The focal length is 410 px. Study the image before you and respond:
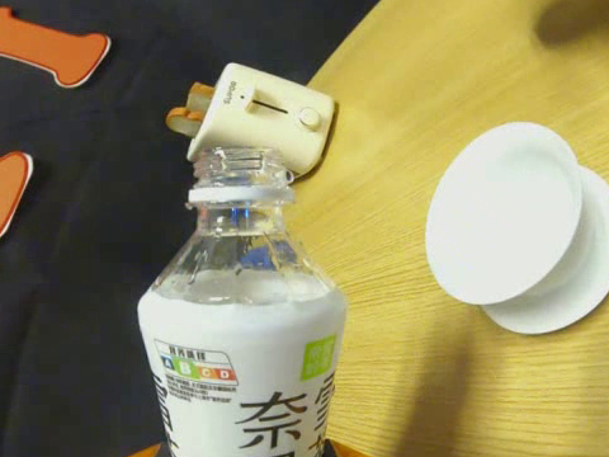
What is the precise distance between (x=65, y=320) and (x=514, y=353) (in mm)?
553

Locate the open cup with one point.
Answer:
(506, 212)

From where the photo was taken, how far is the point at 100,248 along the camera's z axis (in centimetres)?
55.5

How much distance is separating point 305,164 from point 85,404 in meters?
0.501

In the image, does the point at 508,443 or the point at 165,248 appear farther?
the point at 165,248

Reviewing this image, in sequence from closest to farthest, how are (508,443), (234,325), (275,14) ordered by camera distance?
1. (234,325)
2. (508,443)
3. (275,14)

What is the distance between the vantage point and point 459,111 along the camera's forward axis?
1.048ft

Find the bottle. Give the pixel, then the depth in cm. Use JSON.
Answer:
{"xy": [242, 413], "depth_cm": 9.0}

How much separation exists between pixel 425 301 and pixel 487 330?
67 millimetres

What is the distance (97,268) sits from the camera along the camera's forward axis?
0.543 m

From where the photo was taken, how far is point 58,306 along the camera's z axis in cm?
49.3

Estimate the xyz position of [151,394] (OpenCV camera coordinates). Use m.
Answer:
(-0.224, 0.279, 0.525)

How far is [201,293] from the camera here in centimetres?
9.3

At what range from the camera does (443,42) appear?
36.4 cm

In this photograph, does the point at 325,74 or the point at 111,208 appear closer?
the point at 111,208

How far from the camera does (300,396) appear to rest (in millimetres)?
96

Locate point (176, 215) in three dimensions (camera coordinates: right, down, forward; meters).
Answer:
(-0.207, -0.028, 0.641)

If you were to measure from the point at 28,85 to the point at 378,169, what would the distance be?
59.4 centimetres

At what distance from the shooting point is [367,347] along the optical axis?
32.8 cm
